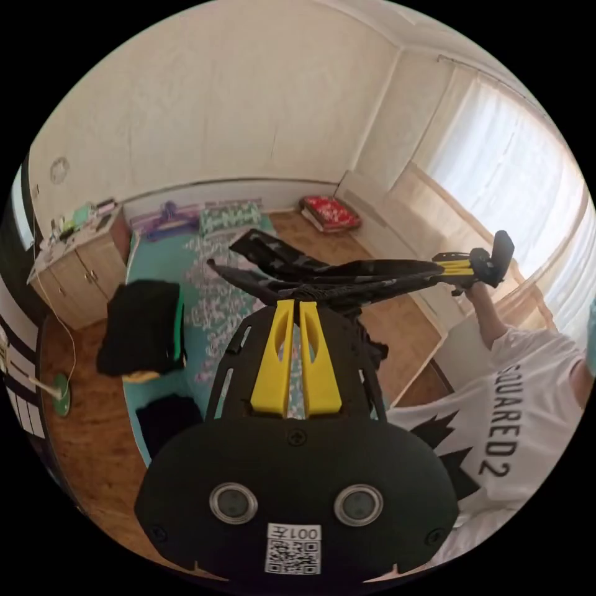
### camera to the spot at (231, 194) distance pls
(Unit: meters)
1.15 m.

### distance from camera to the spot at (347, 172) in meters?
1.43 m.

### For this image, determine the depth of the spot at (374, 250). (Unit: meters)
1.44 m.

